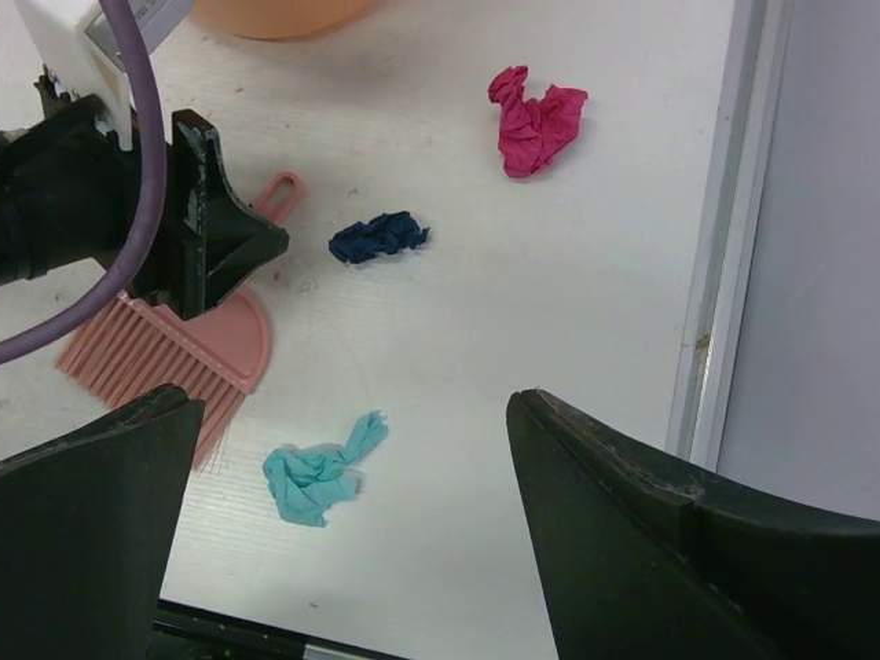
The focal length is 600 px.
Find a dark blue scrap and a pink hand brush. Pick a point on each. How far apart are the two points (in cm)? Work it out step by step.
Dark blue scrap: at (392, 233), depth ≈ 36.9 cm
Pink hand brush: at (136, 349), depth ≈ 38.8 cm
Difference across the image ≈ 18.1 cm
Depth difference = 38.8 - 36.9 = 1.9 cm
Straight-line distance = √(difference across the image² + depth difference²) = √(18.1² + 1.9²) = 18.2 cm
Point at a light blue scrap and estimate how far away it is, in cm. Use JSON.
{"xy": [311, 477], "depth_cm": 36.7}
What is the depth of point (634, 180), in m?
0.38
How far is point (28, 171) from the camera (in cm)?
23.6
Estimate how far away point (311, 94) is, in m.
0.40
